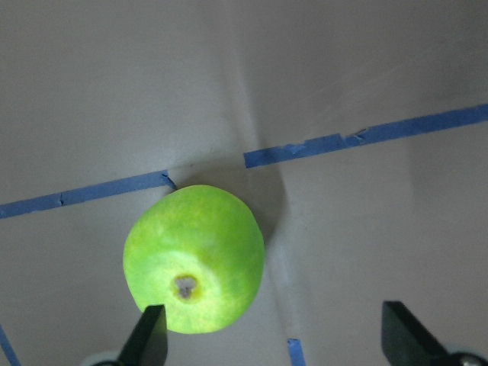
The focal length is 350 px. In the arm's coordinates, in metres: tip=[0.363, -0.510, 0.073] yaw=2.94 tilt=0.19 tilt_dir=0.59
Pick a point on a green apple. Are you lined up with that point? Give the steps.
Green apple: at (194, 251)
Where the gripper would land: (279, 242)
Error right in the picture ≈ -0.037 m
Error up in the picture ≈ 0.023 m, after correcting for the viewing angle (in raw pixels, the point is below the landing spot)
Picture right, in the arm's axes = (cos(yaw), sin(yaw)) = (cos(2.94), sin(2.94)) = (-0.980, 0.200)
Picture up, in the arm's axes = (-sin(yaw), cos(yaw)) = (-0.200, -0.980)
Move = error right × picture right + error up × picture up = -0.037 × (-0.980, 0.200) + 0.023 × (-0.200, -0.980) = (0.032, -0.030) m
Target = tip + move = (0.363, -0.510) + (0.032, -0.030) = (0.395, -0.540) m
Length of the move = √(0.032² + (-0.030)²) = 0.044 m
Lined up (within 0.02 m)? 0.044 ≥ 0.02, so no
